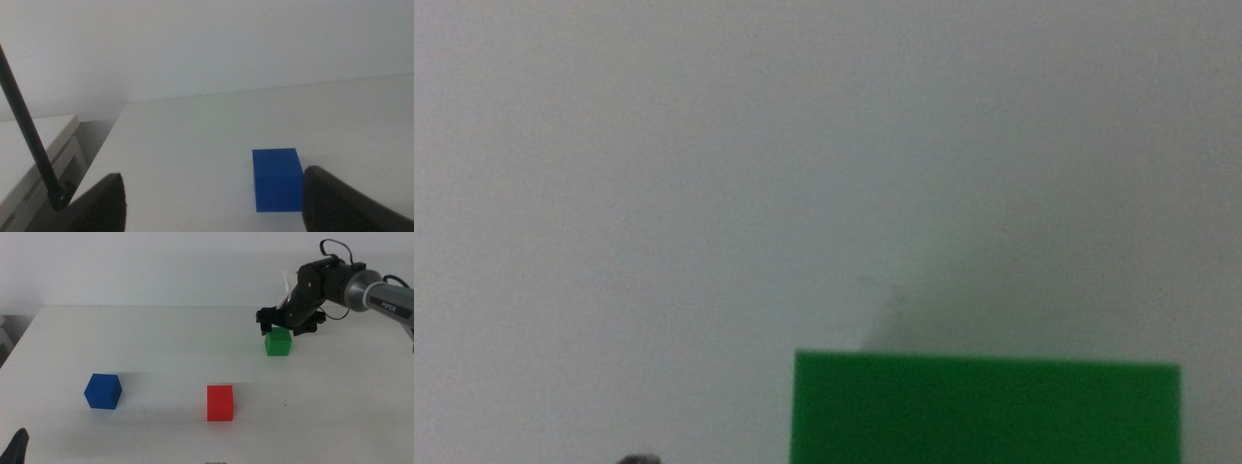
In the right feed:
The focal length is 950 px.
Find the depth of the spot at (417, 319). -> That's 17.8 cm.
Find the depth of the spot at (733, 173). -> That's 17.3 cm.
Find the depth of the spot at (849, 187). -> That's 17.0 cm.
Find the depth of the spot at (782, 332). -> That's 16.8 cm.
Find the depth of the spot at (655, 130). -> That's 17.7 cm.
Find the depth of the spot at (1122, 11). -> That's 16.9 cm.
